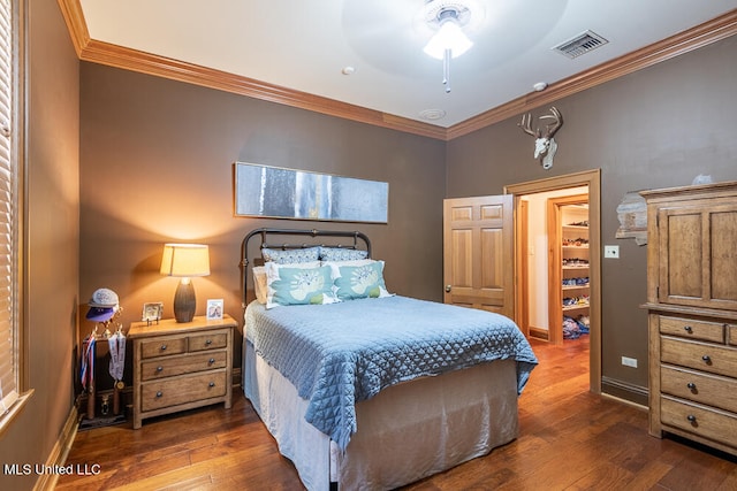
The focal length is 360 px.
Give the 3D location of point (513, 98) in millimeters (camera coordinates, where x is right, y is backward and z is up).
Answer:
(1549, -3812, 1580)

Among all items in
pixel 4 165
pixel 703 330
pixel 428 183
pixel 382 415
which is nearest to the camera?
pixel 4 165

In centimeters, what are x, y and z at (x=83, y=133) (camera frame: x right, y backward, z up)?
(-224, -279, 88)

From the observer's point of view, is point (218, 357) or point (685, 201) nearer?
point (685, 201)

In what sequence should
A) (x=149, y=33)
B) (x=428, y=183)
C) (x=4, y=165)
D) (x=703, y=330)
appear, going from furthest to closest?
(x=428, y=183)
(x=149, y=33)
(x=703, y=330)
(x=4, y=165)

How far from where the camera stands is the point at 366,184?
13.6 feet

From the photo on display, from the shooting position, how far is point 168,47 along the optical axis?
2.87 m

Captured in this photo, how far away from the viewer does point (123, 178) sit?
116 inches

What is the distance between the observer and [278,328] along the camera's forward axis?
7.73ft

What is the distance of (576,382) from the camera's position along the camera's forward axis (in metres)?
3.48

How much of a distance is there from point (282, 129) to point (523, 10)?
2327 mm

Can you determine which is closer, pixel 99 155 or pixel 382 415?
pixel 382 415

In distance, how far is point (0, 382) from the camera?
4.31 feet

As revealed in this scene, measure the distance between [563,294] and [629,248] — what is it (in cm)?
270

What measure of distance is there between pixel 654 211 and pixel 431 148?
273 cm

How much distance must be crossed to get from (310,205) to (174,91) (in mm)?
1573

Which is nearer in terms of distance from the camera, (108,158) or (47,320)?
(47,320)

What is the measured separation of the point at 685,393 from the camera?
2322 mm

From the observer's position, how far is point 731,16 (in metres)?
2.45

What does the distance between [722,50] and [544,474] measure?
10.5ft

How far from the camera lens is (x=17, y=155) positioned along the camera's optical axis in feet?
5.01

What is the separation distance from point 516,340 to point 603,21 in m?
2.34

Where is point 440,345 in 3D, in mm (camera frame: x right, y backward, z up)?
(405, -2002, -564)
